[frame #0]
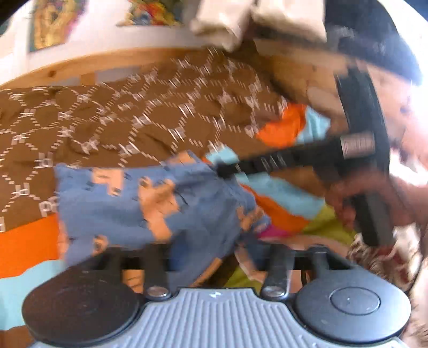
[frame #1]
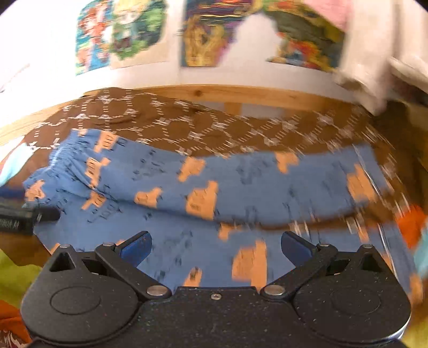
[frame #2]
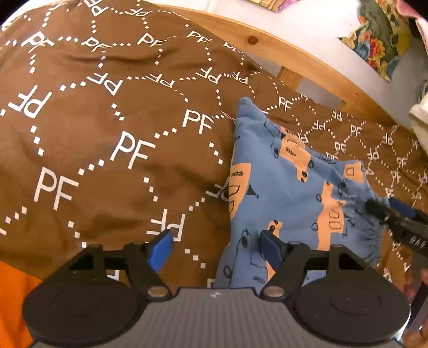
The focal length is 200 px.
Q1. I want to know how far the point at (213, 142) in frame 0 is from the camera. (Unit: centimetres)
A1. 34.5 cm

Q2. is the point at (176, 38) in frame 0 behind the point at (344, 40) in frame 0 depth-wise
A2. yes

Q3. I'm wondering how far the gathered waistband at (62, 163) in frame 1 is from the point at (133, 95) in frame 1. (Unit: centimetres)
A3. 35.1 cm

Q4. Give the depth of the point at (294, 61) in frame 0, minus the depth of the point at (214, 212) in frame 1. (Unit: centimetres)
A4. 17.9 cm

